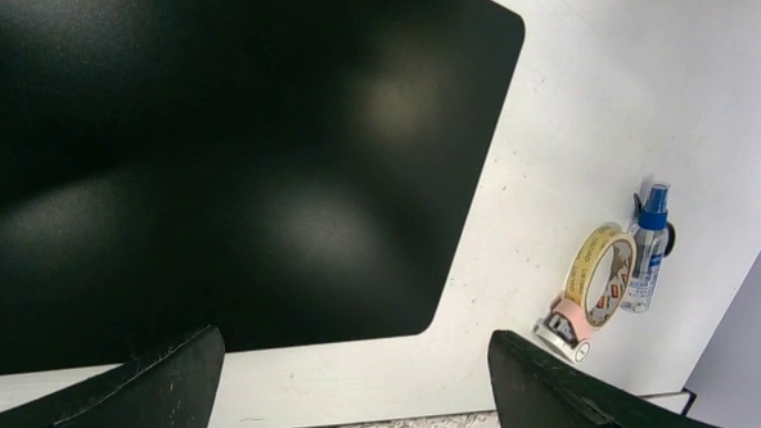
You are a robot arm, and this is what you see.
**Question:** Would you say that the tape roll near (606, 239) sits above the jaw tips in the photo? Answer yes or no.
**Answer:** yes

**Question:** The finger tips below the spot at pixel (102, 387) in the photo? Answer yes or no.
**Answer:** no

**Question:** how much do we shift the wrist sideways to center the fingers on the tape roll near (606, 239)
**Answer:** right: 20.5 centimetres

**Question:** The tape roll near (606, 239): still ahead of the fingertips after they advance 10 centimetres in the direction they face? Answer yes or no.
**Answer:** yes

